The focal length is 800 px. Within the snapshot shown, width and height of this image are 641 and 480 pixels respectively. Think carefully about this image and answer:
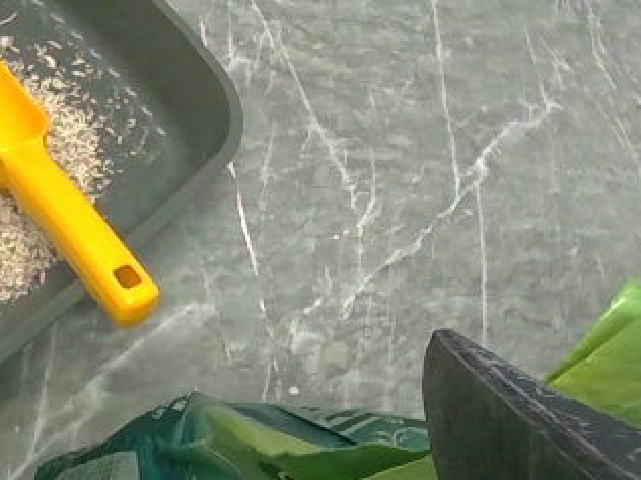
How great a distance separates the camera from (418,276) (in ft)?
1.880

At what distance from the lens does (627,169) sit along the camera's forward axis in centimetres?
77.2

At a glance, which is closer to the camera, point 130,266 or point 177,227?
point 130,266

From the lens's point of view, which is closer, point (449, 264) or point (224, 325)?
point (224, 325)

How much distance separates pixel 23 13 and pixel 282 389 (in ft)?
0.966

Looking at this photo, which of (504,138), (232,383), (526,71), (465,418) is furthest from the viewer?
(526,71)

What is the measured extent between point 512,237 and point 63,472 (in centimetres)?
40.6

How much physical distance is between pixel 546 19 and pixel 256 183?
440mm

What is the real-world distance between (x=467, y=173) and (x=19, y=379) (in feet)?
1.295

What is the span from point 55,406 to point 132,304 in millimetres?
92

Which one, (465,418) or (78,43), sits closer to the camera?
(465,418)

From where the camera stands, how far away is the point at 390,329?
1.761 feet

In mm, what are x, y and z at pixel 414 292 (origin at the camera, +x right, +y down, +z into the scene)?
(64, 37, 564)

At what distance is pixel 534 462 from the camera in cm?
9.9

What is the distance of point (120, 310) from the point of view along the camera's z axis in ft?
1.148

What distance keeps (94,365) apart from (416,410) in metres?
0.211

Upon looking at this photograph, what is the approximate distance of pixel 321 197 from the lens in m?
0.562

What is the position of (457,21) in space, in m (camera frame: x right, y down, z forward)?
(0.124, -0.201, 0.750)

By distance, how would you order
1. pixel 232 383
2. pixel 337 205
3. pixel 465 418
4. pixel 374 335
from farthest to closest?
pixel 337 205
pixel 374 335
pixel 232 383
pixel 465 418

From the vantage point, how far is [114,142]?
19.29 inches

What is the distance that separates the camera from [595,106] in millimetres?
797

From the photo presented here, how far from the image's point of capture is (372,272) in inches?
21.73

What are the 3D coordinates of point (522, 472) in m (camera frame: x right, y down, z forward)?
(0.025, 0.029, 0.102)
